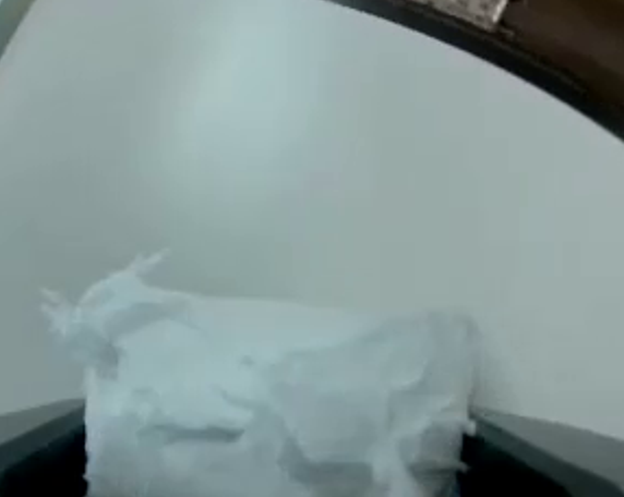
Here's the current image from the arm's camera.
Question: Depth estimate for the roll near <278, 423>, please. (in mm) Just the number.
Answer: 62

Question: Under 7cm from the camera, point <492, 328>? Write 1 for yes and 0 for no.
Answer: 0

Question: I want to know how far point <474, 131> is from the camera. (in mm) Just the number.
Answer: 130

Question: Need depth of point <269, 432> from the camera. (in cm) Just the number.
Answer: 6.2

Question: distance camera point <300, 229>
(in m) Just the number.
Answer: 0.146

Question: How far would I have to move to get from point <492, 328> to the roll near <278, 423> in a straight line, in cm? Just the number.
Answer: 10.1

